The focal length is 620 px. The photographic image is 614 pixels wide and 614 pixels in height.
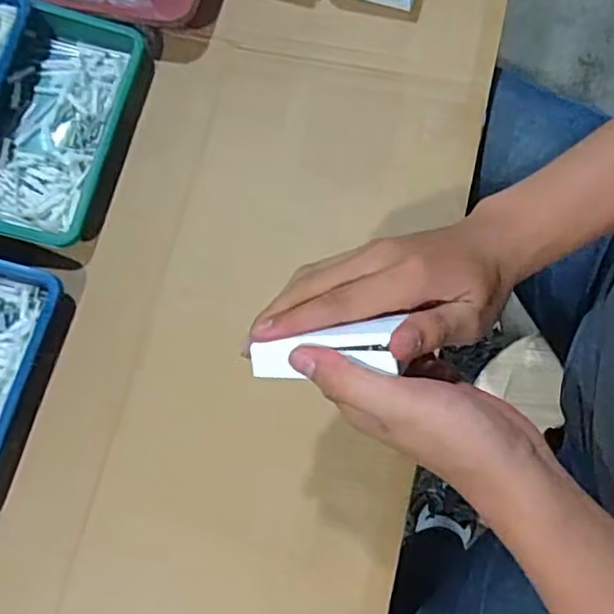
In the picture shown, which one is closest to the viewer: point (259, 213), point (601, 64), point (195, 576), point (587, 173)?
point (587, 173)

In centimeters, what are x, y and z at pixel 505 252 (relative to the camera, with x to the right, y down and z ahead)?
(12.1, -3.4, 37.4)

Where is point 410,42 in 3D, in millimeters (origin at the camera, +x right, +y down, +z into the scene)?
(108, -279, 629)

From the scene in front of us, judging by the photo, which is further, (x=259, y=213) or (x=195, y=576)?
(x=259, y=213)

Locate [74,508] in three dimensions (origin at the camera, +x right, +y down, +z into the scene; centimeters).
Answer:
(-20.8, 17.9, 58.8)

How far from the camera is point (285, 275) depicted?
636mm

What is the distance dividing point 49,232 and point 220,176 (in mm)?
171

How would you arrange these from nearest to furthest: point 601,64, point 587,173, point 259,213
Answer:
point 587,173
point 259,213
point 601,64

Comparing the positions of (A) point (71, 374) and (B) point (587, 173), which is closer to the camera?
(B) point (587, 173)

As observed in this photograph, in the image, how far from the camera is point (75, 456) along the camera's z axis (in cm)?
60.2

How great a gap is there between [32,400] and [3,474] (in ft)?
0.220

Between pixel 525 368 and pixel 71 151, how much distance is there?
1.644 feet

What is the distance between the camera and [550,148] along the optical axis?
0.592 m

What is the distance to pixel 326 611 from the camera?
0.546 m

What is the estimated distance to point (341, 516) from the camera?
0.540 m

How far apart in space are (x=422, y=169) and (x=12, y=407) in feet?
1.429

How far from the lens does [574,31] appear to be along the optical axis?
1375 mm

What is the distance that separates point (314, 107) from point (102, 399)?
0.357m

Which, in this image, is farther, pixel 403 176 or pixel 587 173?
pixel 403 176

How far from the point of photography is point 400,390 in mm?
312

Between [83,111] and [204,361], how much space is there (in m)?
0.279

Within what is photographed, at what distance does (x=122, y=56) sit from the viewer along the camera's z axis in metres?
0.634

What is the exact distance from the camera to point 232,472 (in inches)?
23.98
